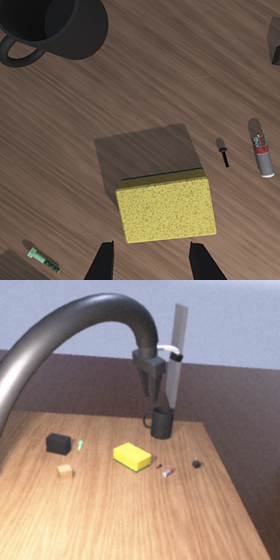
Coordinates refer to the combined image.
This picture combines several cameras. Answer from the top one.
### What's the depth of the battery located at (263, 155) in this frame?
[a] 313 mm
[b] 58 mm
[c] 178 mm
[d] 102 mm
[a]

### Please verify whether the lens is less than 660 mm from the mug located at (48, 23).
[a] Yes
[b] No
[a]

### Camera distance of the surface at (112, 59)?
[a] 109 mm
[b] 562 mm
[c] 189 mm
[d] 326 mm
[d]

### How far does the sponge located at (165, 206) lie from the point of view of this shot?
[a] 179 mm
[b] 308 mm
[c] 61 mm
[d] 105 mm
[b]

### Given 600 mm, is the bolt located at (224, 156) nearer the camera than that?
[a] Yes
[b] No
[a]

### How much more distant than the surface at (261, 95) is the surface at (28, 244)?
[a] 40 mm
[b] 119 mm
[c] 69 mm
[c]

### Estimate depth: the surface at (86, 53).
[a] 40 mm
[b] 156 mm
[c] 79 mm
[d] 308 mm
[d]

